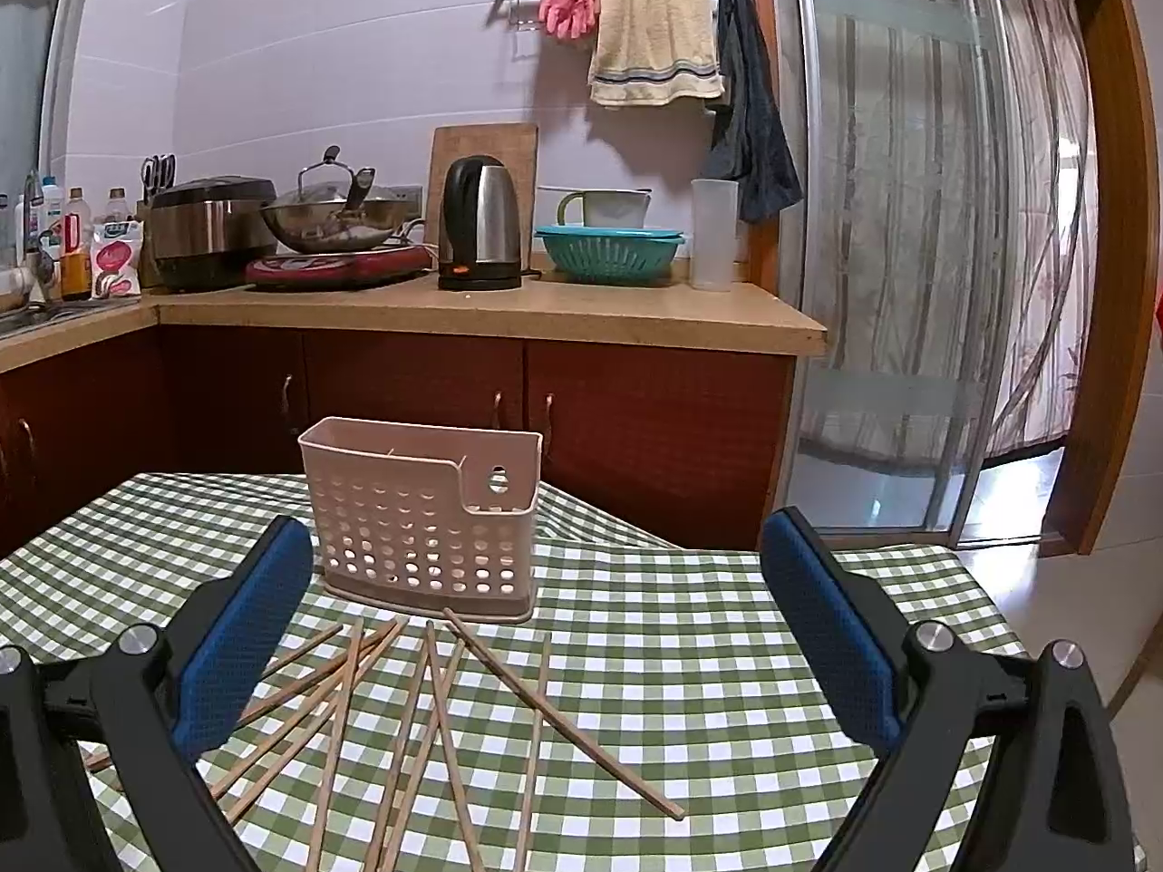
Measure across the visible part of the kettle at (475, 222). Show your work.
Physical span ≈ 13.7 cm
Edge pixels: (440, 222), (518, 222)
Span in pixels = 518 − 440 = 78 px
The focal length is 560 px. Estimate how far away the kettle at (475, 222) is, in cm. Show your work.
Depth = focal length × physical span / span in pixels = 560 × 13.7 / 78 = 98.4 cm
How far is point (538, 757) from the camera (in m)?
0.284
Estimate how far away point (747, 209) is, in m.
1.099
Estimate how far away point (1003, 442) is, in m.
1.354
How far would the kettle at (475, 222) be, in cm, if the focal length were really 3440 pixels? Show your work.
Depth = focal length × physical span / span in pixels = 3440 × 13.7 / 78 = 604.2 cm
